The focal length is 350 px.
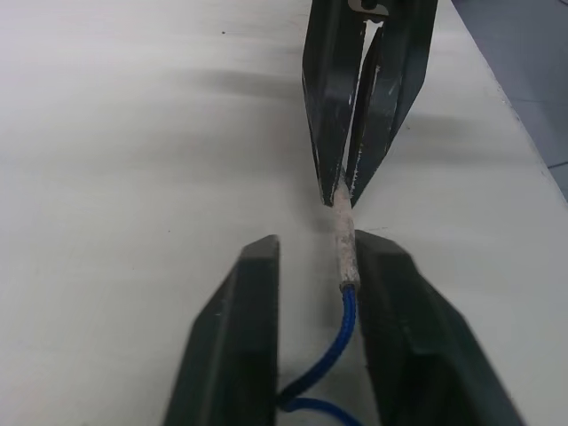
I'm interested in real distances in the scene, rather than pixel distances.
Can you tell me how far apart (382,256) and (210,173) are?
0.283 feet

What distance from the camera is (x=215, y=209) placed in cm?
13.0

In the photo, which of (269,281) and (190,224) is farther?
(190,224)

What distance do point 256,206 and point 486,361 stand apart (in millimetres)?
88

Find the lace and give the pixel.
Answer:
(343, 253)

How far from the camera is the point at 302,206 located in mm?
128

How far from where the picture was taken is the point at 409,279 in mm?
71

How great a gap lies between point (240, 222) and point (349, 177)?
4.2cm

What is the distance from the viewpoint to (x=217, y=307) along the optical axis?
0.07 m

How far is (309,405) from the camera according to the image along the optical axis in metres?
0.08

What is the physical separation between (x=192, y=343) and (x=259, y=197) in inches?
2.97

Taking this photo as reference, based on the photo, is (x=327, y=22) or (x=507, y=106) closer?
(x=327, y=22)

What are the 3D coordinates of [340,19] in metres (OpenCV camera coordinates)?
(0.016, -0.056, 0.100)

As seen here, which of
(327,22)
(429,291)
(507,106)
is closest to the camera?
(429,291)

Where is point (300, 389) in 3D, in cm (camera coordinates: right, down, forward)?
(0.4, 3.9, 7.6)

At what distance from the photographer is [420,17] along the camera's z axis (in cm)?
10.3

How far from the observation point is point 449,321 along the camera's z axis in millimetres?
67

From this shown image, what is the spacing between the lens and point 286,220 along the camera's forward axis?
12.6 cm
